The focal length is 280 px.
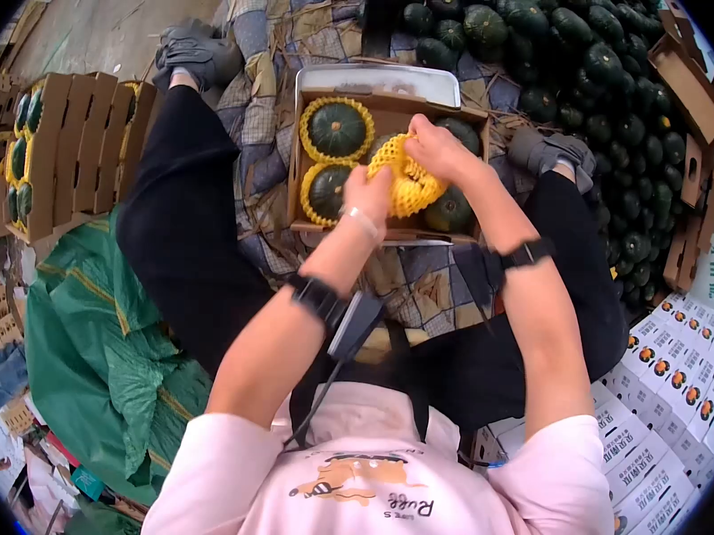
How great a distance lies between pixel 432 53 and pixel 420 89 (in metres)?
0.115

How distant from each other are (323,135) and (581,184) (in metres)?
0.488

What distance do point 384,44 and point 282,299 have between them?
0.509 m

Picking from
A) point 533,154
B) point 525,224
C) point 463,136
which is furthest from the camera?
point 533,154

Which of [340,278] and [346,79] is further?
[346,79]

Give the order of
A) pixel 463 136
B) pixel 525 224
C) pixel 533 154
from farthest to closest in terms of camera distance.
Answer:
1. pixel 533 154
2. pixel 463 136
3. pixel 525 224

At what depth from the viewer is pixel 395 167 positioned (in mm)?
358

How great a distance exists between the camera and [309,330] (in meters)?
0.261

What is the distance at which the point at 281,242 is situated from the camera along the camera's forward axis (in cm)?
53.5

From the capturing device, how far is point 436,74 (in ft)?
1.302

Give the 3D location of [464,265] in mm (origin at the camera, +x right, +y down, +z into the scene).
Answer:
(112, -2, 273)

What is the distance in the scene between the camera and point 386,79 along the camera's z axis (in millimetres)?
400

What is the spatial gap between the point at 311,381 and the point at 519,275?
0.259 m

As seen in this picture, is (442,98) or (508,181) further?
(508,181)

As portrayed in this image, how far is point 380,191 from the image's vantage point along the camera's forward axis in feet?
1.044

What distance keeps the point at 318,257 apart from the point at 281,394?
149mm

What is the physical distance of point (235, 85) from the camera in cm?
41.4

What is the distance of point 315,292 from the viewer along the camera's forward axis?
26.5 cm

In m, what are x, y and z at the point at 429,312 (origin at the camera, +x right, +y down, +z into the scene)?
(0.159, 0.099, 0.582)

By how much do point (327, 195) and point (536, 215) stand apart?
417 millimetres

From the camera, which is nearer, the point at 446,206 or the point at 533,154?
the point at 446,206

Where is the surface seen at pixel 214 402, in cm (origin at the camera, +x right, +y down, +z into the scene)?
(-13.2, 12.7, 20.8)

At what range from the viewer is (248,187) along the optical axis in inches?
19.01
